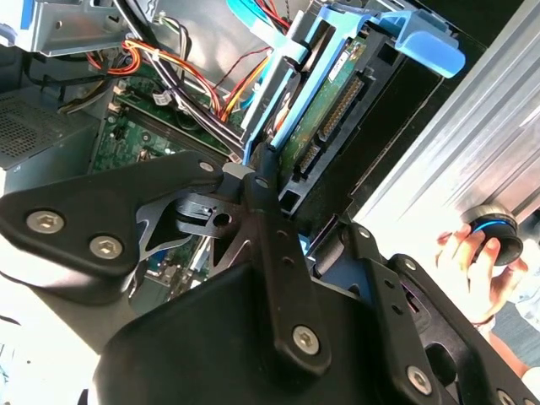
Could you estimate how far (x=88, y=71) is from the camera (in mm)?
372

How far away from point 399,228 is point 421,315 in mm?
370

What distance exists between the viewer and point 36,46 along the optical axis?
225mm

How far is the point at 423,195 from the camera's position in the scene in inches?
16.66

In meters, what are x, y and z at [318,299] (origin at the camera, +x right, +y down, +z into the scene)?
(0.013, 0.025, 0.086)

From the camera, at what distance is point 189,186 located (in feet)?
0.332

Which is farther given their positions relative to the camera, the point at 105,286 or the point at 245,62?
the point at 245,62

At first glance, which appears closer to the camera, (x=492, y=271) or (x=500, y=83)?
(x=500, y=83)

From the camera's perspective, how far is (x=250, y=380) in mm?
60

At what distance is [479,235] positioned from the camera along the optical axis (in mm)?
401

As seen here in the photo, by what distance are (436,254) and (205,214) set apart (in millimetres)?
418

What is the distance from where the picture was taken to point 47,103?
0.375m

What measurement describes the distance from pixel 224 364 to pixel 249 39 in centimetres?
35.5

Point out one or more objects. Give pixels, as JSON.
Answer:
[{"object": "disk", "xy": [333, 105]}]

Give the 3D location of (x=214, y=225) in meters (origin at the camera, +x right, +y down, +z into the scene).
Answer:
(-0.019, 0.009, 0.118)

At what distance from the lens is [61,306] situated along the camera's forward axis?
2.51 inches

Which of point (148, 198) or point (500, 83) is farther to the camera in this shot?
point (500, 83)

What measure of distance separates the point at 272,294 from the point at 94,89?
0.381 metres
